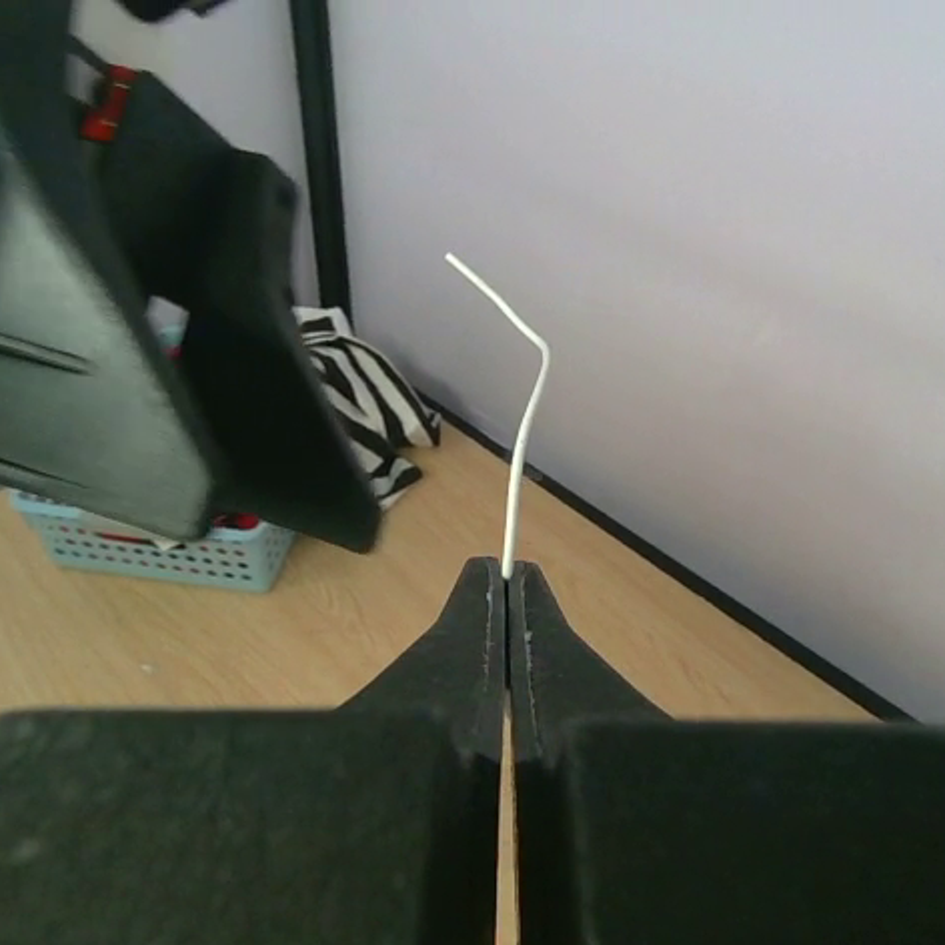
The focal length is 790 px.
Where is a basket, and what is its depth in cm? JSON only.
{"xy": [235, 559], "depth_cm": 64.1}
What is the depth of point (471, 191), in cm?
74.7
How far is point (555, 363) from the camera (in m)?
0.767
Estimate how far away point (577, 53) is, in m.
0.597
